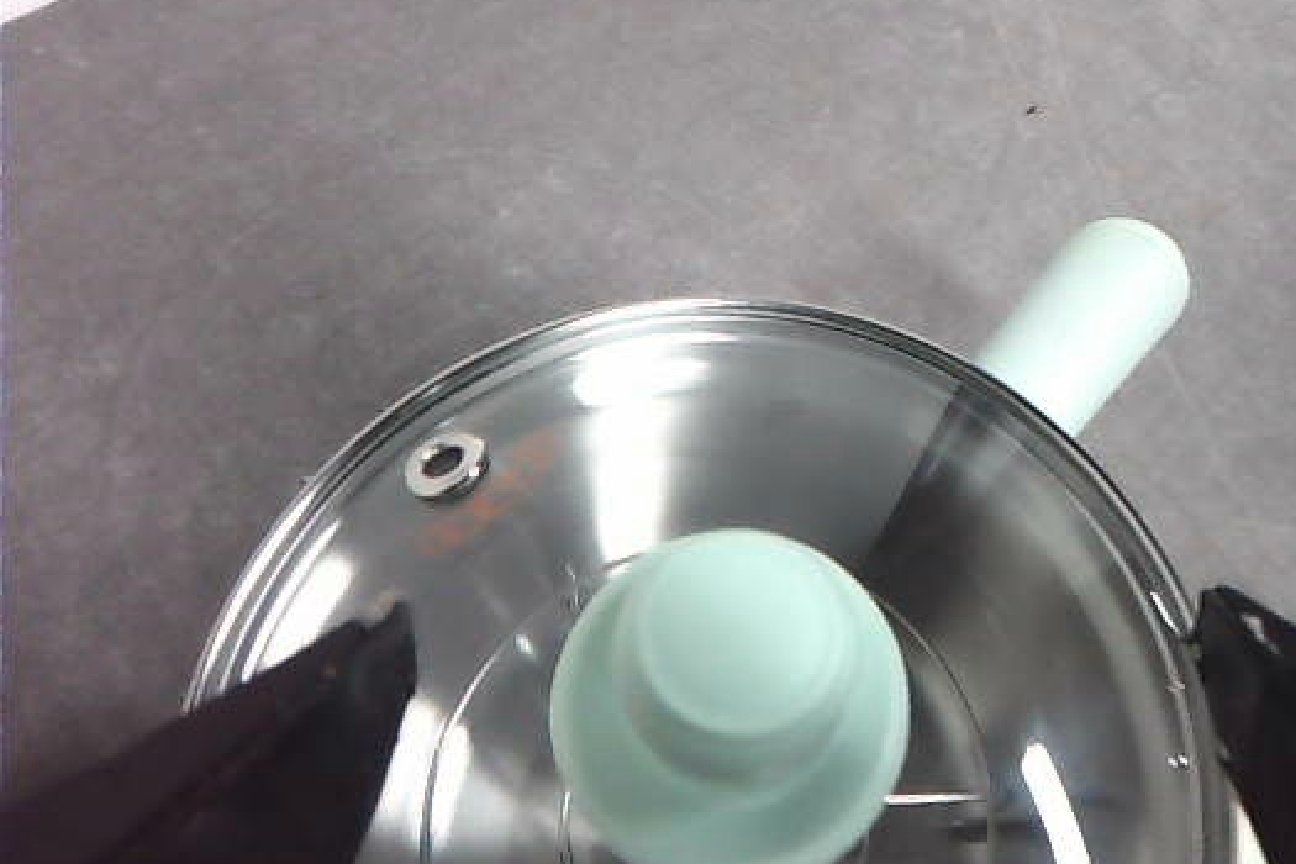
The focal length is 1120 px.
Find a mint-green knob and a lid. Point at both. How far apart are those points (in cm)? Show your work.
Mint-green knob: at (726, 702), depth: about 13.3 cm
Lid: at (1018, 677), depth: about 19.5 cm
Difference across the image: about 4.8 cm
Depth difference = 19.5 - 13.3 = 6.2 cm
Straight-line distance = sqrt(difference across the image^2 + depth difference^2) = sqrt(4.8^2 + 6.2^2) = 7.8 cm
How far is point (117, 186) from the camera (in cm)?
39.2
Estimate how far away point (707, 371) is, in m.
0.207
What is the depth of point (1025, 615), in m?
0.196
